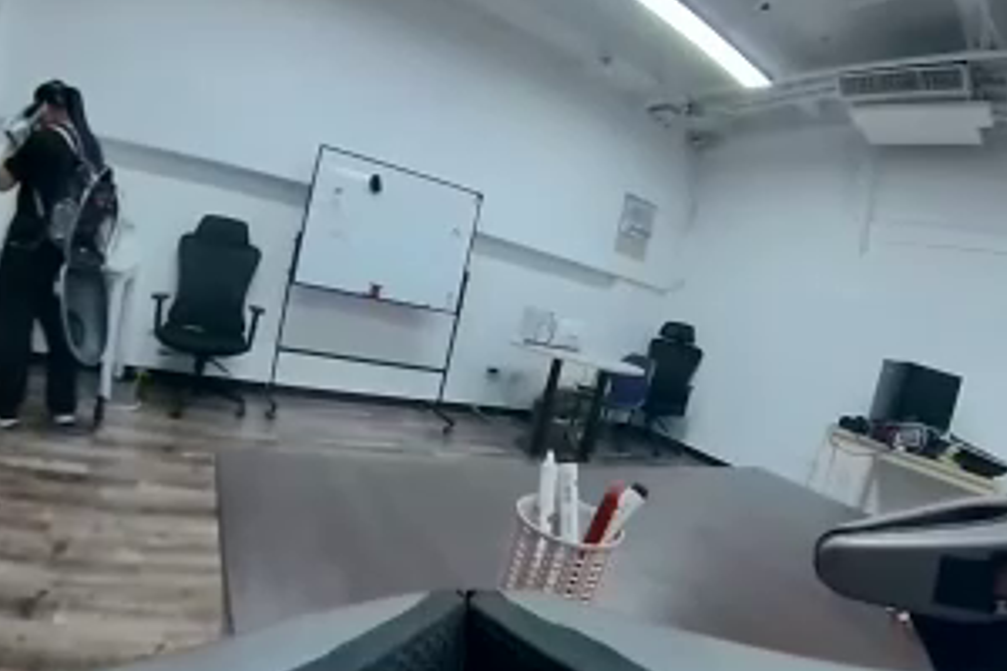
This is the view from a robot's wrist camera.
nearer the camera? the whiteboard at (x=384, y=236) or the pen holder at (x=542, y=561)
That would be the pen holder.
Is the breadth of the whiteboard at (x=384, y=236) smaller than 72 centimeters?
Nope
